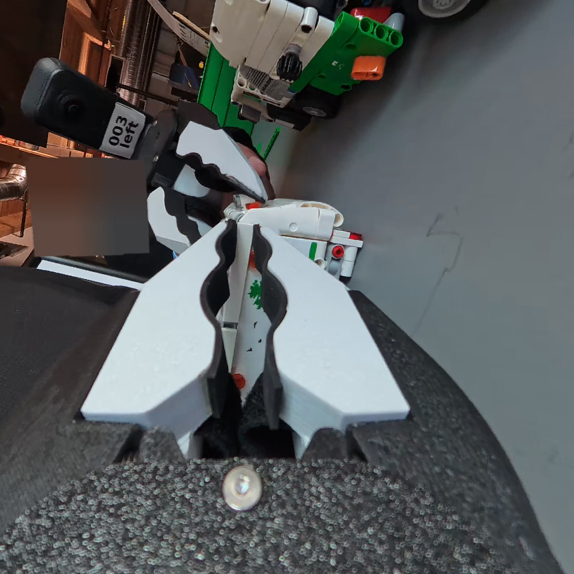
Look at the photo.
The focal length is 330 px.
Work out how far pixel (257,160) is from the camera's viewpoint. 23 centimetres
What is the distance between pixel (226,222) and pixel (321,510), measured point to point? 10 centimetres
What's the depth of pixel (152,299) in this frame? 9 centimetres
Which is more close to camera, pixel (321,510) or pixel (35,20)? pixel (321,510)
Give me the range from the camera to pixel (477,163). 12 centimetres
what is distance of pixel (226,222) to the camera 13 centimetres
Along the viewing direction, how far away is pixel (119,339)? 8 centimetres
